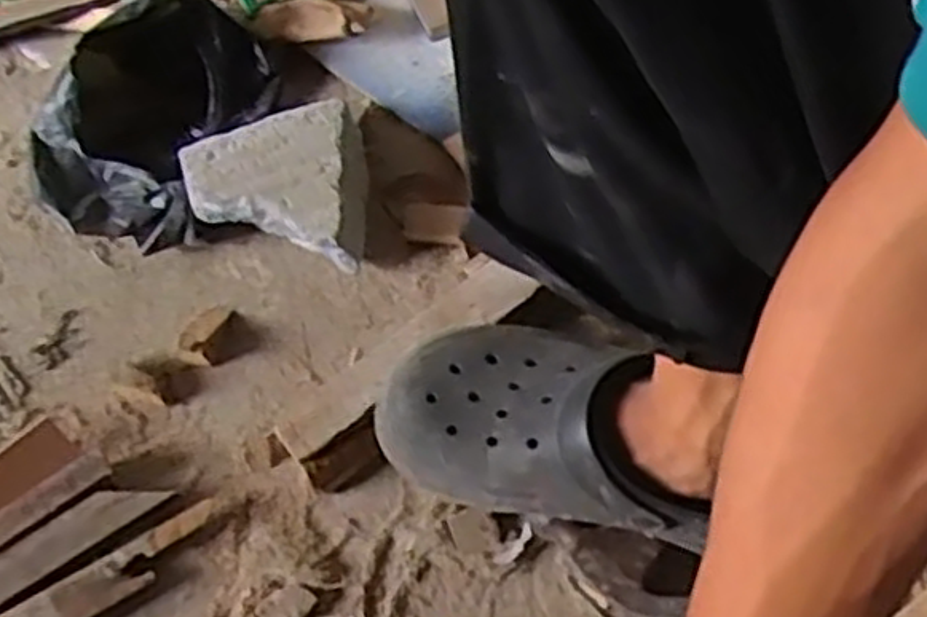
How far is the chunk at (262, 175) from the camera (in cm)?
78.8
